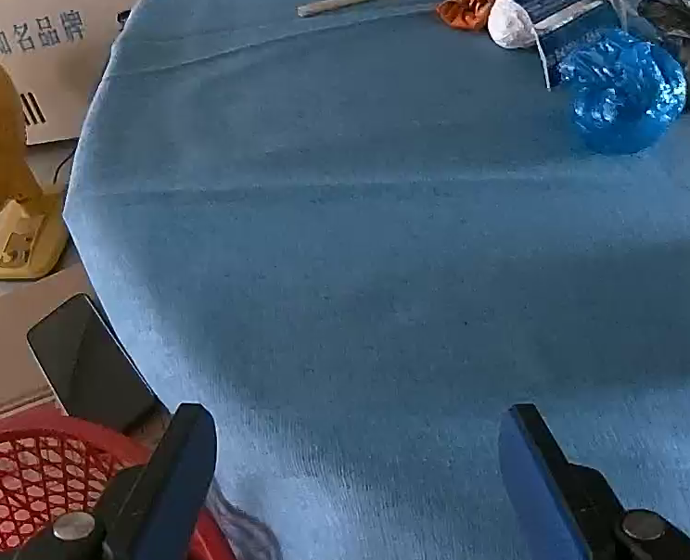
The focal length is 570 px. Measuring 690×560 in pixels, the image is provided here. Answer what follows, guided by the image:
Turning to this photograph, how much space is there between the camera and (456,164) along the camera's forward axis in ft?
0.97

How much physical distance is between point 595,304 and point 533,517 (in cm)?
17.1

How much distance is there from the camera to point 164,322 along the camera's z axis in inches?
10.09

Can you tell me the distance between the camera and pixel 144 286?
0.877 ft

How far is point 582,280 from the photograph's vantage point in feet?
0.81

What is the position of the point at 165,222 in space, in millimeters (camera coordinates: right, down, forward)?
(-93, -29, 285)

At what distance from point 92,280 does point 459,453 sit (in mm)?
209

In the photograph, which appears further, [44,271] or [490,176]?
[44,271]

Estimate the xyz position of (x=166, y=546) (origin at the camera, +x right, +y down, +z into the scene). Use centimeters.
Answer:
(-2.9, 4.3, 8.1)

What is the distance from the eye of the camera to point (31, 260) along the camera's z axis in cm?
104.2

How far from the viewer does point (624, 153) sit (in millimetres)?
289

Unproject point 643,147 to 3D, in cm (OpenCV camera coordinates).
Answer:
(16.9, -7.4, 28.5)

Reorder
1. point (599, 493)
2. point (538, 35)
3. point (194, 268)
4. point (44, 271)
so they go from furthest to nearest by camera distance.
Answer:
point (44, 271), point (538, 35), point (194, 268), point (599, 493)

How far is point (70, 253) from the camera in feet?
3.60

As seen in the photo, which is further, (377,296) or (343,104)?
(343,104)

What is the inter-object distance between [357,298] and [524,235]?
3.45 inches

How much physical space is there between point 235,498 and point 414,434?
0.305 ft

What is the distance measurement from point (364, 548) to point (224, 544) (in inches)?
2.99

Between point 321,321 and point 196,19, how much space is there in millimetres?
314

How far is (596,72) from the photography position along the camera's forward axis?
10.53 inches

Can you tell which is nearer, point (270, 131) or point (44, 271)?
point (270, 131)

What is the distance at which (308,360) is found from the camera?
234 mm

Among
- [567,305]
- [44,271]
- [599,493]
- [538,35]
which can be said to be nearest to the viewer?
[599,493]
